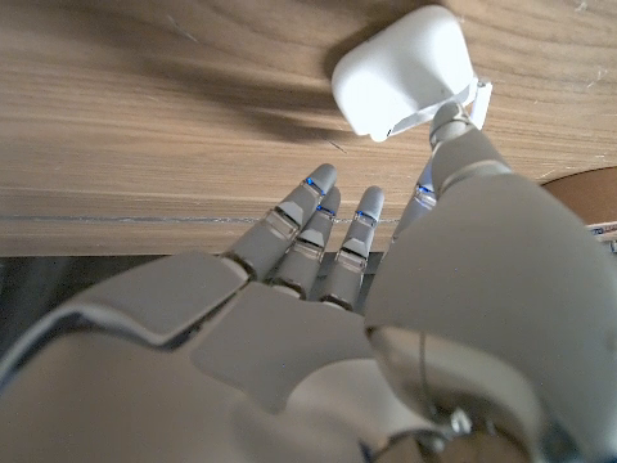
Q: Give me the range from the camera to the spot at pixel <45, 290>. A rough figure will do.
A: 63 cm.
Q: Give me the range from the camera to the spot at pixel <185, 113>. A rough figure will do.
A: 18 cm.
Q: Give me the range from the camera to the spot at pixel <22, 112>. A rough figure will do.
A: 18 cm.
Q: Give me the range from the camera to the spot at pixel <142, 102>. A rough figure will do.
A: 17 cm.
Q: Give me the range from the camera to the spot at pixel <34, 19>. A rough figure will do.
A: 13 cm.
